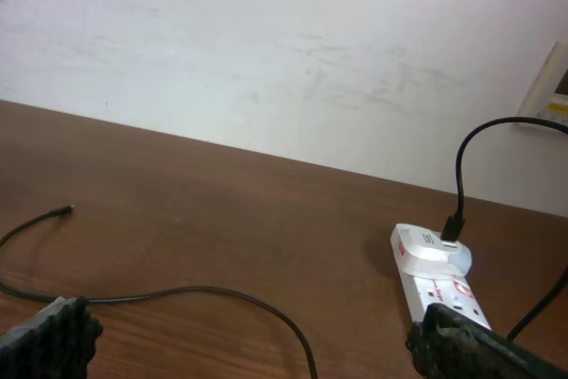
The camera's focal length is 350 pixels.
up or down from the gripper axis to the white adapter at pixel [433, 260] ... Down.
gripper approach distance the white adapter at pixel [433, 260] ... 21.1 centimetres.
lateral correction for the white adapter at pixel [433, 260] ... Right.
